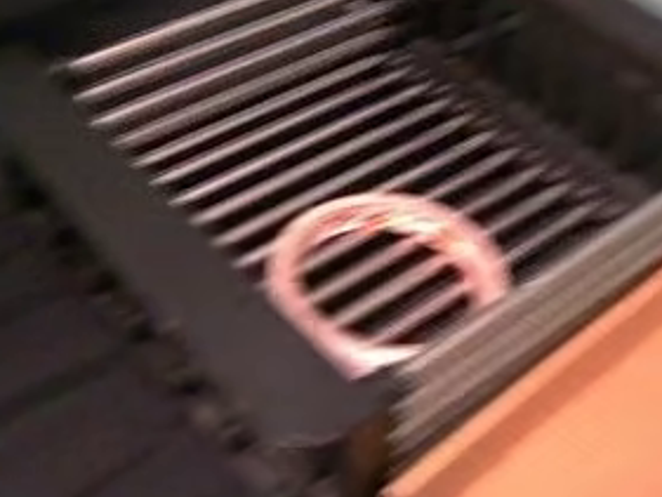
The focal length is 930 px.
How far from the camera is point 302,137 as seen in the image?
0.45 meters

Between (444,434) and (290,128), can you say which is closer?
(444,434)

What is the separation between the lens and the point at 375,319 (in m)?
0.38

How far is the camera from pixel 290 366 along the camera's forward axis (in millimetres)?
258

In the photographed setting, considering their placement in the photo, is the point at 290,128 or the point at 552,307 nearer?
the point at 552,307

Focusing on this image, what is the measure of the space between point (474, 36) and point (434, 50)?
0.086 ft

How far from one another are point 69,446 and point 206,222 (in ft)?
0.38

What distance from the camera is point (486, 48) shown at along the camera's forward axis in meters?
0.47

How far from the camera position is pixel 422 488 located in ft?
0.95

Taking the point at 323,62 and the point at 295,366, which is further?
the point at 323,62

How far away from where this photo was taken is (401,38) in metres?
0.51

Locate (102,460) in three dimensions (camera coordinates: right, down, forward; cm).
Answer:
(-8.3, 7.7, 33.1)

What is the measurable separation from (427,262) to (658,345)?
4.00 inches

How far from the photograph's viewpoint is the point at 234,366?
10.13 inches

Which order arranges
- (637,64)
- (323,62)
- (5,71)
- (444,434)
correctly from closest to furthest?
(444,434) < (5,71) < (637,64) < (323,62)

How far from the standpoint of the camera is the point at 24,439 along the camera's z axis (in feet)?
1.10

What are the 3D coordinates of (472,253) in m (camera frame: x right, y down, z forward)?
(0.060, 0.002, 0.395)

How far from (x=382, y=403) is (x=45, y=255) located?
20.8 cm

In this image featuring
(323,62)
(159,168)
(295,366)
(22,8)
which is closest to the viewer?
(295,366)

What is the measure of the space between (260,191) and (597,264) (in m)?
0.16

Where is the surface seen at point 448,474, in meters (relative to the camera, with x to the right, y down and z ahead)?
(0.038, 0.074, 0.301)

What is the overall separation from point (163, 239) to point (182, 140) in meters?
0.16

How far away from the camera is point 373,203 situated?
409mm
